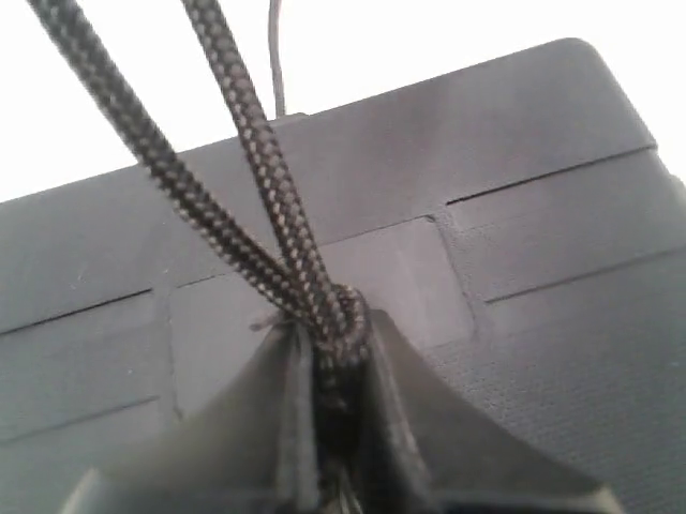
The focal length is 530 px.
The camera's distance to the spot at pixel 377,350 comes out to 9.5 centimetres.
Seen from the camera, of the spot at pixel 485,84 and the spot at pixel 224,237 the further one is the spot at pixel 485,84.
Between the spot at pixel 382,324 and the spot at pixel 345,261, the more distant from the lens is the spot at pixel 345,261.
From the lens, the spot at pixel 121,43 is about 33.7 centimetres away.
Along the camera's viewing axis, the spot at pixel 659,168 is 15.5 centimetres out.
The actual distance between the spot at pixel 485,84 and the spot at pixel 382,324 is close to 10.8 centimetres.
